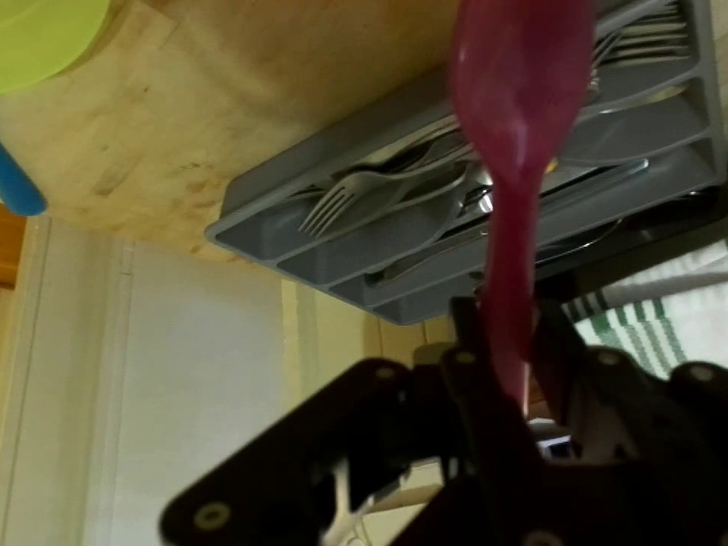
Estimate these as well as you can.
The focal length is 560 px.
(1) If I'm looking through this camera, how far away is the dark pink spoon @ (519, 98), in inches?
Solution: 5.5in.
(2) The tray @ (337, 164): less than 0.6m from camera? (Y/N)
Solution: Y.
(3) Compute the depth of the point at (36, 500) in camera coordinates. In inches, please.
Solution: 57.4in.
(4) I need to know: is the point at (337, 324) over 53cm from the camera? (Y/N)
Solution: Y.
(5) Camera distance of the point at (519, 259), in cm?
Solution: 15.1cm.
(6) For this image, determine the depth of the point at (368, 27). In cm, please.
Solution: 28.7cm.
